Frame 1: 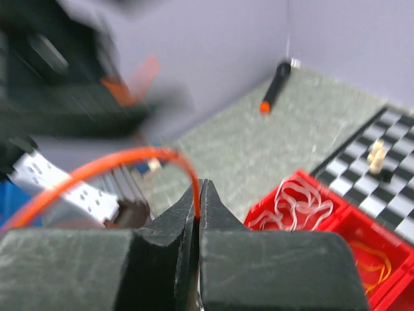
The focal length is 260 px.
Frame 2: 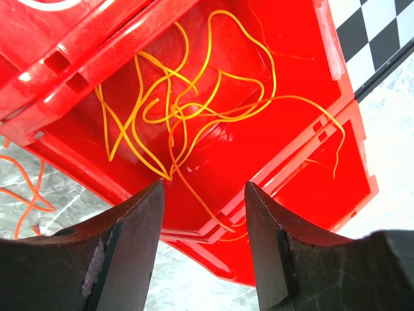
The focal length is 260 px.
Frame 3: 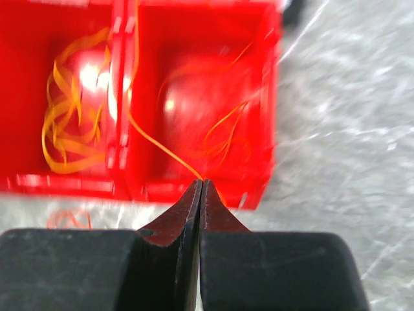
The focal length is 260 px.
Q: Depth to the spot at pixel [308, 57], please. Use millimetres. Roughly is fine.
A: 274 millimetres
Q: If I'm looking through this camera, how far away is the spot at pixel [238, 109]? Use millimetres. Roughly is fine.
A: 273 millimetres
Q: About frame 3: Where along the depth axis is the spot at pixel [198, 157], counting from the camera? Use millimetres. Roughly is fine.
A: 274 millimetres
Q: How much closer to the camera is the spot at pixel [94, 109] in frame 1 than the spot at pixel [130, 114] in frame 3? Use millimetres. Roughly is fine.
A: 42 millimetres
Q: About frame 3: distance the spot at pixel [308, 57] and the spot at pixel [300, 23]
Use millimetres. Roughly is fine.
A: 39 millimetres
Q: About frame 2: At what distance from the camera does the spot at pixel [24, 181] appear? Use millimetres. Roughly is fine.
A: 182 millimetres
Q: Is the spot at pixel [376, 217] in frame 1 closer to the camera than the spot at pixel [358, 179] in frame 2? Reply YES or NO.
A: NO
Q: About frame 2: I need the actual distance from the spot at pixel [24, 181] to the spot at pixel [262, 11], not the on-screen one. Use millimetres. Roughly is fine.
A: 203 millimetres
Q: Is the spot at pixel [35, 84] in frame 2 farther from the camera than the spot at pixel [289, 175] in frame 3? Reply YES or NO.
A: NO
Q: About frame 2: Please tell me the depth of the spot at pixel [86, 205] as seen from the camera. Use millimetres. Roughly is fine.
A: 209 millimetres
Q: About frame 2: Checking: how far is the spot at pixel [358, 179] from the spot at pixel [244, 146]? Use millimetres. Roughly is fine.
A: 125 millimetres
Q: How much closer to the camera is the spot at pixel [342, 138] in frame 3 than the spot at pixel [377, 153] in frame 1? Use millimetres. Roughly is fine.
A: 250 millimetres
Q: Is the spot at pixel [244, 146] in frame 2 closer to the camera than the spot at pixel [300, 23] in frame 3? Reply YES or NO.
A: YES
